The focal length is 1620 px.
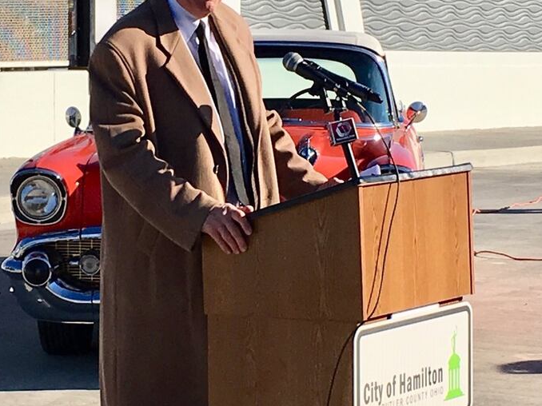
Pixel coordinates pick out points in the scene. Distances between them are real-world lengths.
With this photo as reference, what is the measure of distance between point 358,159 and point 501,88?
71.9 ft

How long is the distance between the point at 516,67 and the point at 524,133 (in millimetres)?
3086

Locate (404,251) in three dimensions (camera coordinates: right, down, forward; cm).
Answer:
(34, 12, 416)

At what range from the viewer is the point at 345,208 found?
400cm

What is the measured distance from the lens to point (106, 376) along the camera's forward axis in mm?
4587

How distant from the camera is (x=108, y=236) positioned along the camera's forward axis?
4578 mm

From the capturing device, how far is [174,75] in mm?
4495

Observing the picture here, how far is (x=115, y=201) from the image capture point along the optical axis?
455 cm

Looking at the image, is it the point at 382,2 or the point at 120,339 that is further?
the point at 382,2

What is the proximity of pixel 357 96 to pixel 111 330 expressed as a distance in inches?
184

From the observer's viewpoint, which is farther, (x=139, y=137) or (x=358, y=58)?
(x=358, y=58)

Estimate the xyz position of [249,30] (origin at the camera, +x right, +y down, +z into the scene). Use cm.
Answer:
(-7, -52, 492)

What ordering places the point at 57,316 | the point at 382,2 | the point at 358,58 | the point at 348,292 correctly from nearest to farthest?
1. the point at 348,292
2. the point at 57,316
3. the point at 358,58
4. the point at 382,2

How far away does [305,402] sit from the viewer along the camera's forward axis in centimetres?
417

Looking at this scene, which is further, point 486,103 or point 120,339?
point 486,103

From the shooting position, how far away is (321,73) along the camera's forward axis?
6.63 m

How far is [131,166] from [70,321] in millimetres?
3564

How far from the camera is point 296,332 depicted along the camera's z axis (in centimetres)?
417

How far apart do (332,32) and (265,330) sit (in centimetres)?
585

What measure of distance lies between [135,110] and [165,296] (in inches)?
20.4

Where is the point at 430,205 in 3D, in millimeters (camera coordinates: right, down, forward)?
(414, 7, 4282)

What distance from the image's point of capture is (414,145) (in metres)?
9.17

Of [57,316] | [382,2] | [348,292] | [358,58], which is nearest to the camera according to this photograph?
[348,292]
